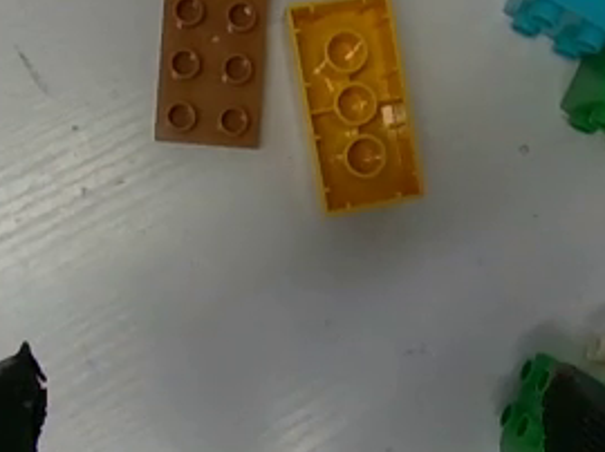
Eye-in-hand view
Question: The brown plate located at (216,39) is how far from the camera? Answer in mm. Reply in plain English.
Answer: Relative to the camera, the brown plate located at (216,39) sits at a depth of 274 mm.

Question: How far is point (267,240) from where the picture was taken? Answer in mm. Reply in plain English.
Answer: Point (267,240) appears at a camera distance of 286 mm.

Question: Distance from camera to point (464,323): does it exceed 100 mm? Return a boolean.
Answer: true

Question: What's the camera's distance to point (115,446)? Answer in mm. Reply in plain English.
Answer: Seen from the camera, point (115,446) lies at a depth of 284 mm.

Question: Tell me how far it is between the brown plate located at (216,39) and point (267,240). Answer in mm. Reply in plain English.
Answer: The direct distance between the brown plate located at (216,39) and point (267,240) works out to 65 mm.

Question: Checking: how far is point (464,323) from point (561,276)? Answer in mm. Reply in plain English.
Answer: The distance from point (464,323) to point (561,276) is 37 mm.

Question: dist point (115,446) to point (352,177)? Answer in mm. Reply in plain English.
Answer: Point (115,446) and point (352,177) are 116 mm apart.

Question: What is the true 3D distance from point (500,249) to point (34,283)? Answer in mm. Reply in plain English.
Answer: Measured point to point, point (500,249) and point (34,283) are 153 mm apart.

